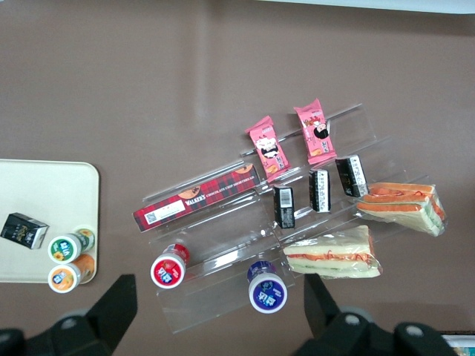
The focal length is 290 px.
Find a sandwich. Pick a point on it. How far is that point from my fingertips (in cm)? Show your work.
Where the fingertips would meet: at (222, 276), depth: about 15.5 cm
Sandwich: at (344, 254), depth: about 41.4 cm
Ahead = object depth - fingertip depth = 41.4 - 15.5 = 25.9 cm
Right of the fingertips: about 16.0 cm
Down from the fingertips: about 5.7 cm
Distance = sqrt(ahead^2 + right^2 + down^2) = sqrt(25.9^2 + 16.0^2 + 5.7^2) = 31.0 cm
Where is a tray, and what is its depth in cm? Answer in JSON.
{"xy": [56, 193], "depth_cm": 61.7}
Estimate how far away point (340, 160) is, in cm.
52.5
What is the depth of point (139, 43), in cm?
61.8
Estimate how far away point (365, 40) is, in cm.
63.8
